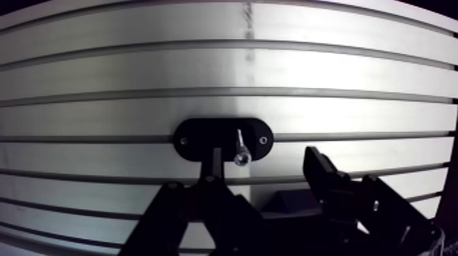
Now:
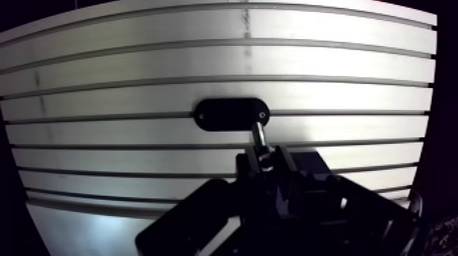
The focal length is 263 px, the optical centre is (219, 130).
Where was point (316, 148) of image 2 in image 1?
hidden
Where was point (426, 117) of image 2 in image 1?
[452, 138]
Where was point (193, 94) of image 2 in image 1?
[175, 111]
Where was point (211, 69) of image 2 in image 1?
[202, 78]
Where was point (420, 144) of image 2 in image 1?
[445, 169]
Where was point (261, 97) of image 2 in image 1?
[263, 117]
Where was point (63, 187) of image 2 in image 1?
[21, 221]
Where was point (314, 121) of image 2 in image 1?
[330, 148]
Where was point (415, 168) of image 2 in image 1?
[438, 199]
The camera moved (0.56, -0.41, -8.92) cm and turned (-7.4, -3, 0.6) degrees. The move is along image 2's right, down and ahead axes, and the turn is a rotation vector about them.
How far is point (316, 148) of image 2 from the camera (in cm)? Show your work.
In image 1: hidden, so can't triangulate
Depth by eye ~ 38.3 cm
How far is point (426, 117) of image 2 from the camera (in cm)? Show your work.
In image 1: (452, 138)
Lens distortion: too large to triangulate
Depth by eye ~ 35.5 cm
